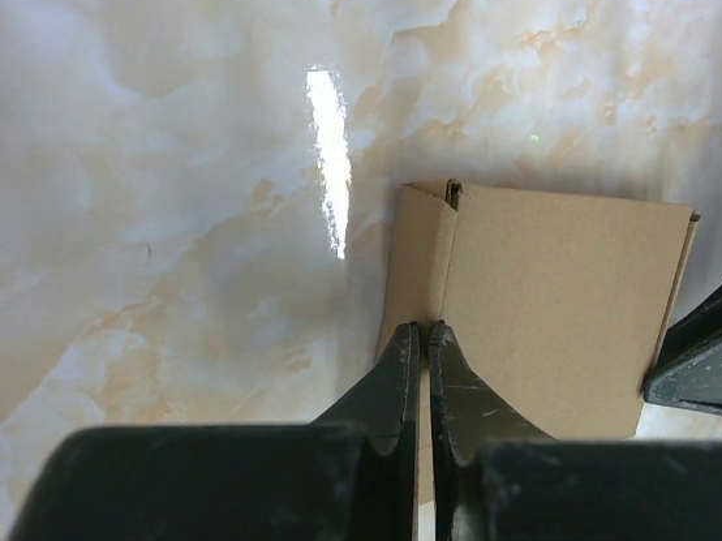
Operator: How far is the plain brown cardboard box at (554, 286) beyond where the jaws currently end, along the gripper axis (millimetres)? Leave out the unit.
Robot: 24
Operator: lateral offset of the plain brown cardboard box from the end effector's fingertips. In millimetres, please. Leave out the unit. Count right as positive.
Robot: +42
